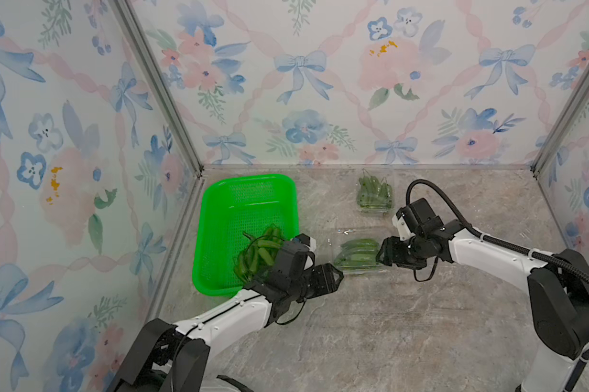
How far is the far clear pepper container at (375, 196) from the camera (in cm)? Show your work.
Opposite edges: (355, 192), (395, 200)
Real span ≈ 12.8 cm
Apparent span = sqrt((395 - 355)^2 + (200 - 192)^2) = 41 px
Focal length ≈ 360 px
Distance = focal length * real span / apparent span = 360 * 12.8 / 41 = 112.4 cm
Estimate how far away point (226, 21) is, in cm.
88.9
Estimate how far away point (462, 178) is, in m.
1.208
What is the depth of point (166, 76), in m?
1.001
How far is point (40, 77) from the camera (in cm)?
61.6
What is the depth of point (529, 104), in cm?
107.3
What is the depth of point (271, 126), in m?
1.138
